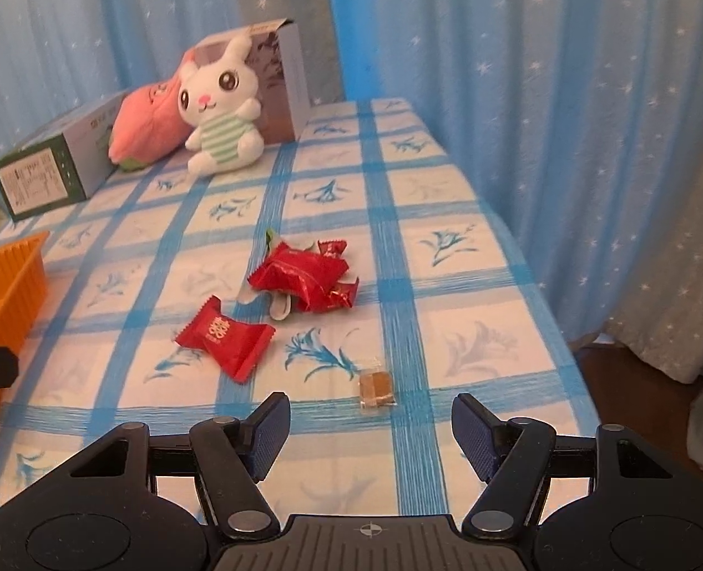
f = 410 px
**Is point (168, 282) located more distant from the camera compared to point (327, 166)? (Y/N)**
N.

**Compute the depth of point (128, 369) in camera coordinates.**
0.311 meters.

**Measure how much further back point (589, 232) is relative to point (19, 380).**
0.542 meters.

**Estimate the distance between the camera and point (497, 166).**
0.778 meters.

